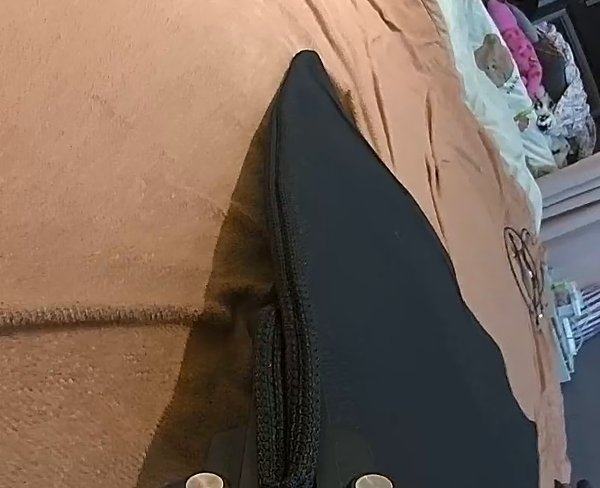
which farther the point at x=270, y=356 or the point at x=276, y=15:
the point at x=276, y=15
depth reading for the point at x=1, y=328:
106mm
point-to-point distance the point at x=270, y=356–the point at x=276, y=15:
316mm
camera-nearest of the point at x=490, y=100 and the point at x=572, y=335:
the point at x=490, y=100
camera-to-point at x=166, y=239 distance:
171mm
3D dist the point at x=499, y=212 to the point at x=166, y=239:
915mm
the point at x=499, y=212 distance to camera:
950mm
